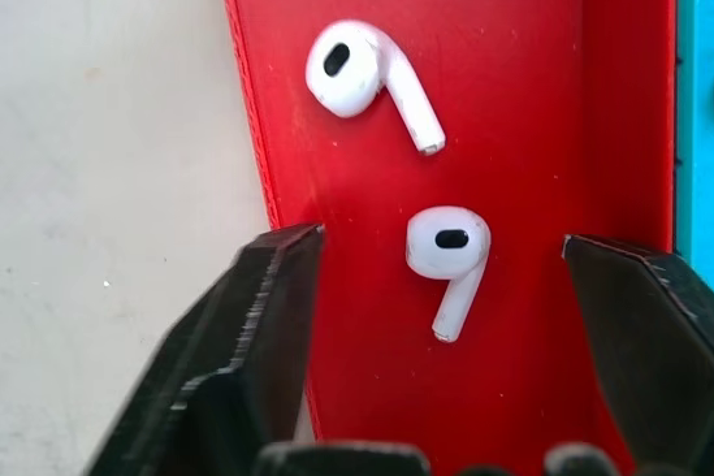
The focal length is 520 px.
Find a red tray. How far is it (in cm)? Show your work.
Pixel: (527, 11)
Edges: (264, 193), (671, 193)
Apparent size = 671 - 264 = 407 px
Actual size ~ 8.0 cm
Depth = focal length * actual size / apparent size = 520 * 8.0 / 407 = 10.2 cm
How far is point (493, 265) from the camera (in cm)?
11.3
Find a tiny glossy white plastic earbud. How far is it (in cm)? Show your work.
Pixel: (449, 238)
Edges: (448, 207), (448, 341)
Apparent size = 341 - 207 = 134 px
Actual size ~ 2.9 cm
Depth = focal length * actual size / apparent size = 520 * 2.9 / 134 = 11.3 cm
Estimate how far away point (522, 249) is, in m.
0.11
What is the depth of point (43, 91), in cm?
11.1
